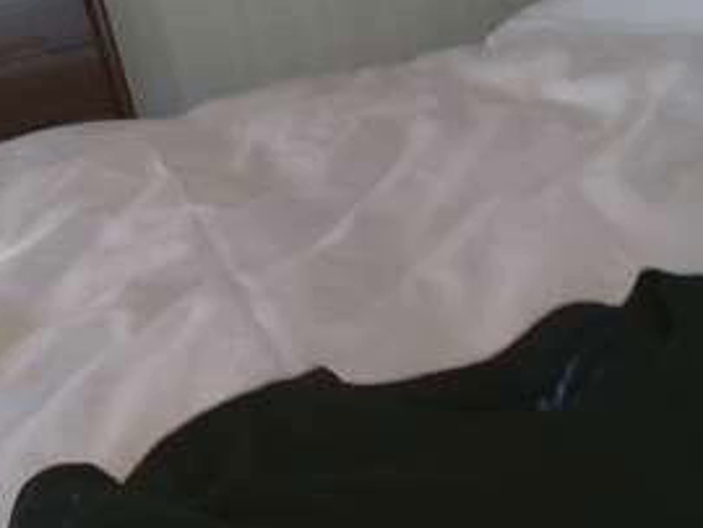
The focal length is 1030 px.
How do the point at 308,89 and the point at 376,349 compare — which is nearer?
the point at 376,349

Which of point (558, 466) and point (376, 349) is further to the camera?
point (376, 349)

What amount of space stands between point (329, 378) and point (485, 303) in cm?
11.7

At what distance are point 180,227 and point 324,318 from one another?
25.3 centimetres

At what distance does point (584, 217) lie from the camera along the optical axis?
0.592 metres

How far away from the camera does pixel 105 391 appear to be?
0.493m

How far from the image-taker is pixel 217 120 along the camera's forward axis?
127.1 cm

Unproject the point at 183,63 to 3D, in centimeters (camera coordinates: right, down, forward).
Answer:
(-53.3, -62.9, 338.3)

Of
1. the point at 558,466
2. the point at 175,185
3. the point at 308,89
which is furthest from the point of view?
the point at 308,89

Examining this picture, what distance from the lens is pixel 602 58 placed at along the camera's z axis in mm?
1049

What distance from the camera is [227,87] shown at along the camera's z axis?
3.426 metres

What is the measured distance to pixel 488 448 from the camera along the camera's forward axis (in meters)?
0.359

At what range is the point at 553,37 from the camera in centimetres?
134.4

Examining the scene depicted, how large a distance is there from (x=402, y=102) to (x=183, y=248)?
44.2cm

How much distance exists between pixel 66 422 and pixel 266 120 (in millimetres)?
706

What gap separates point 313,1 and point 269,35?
182 mm

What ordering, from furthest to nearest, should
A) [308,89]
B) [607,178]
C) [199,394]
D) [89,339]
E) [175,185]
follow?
[308,89]
[175,185]
[607,178]
[89,339]
[199,394]

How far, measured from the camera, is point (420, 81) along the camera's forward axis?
125.0 centimetres

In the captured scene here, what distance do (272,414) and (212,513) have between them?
2.49 inches

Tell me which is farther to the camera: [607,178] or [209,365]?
[607,178]

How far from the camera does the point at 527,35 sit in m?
1.487

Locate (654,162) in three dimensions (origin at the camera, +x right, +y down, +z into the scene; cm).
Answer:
(19.6, -6.5, 67.0)

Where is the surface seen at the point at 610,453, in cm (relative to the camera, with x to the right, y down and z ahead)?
(8.7, 6.4, 33.7)
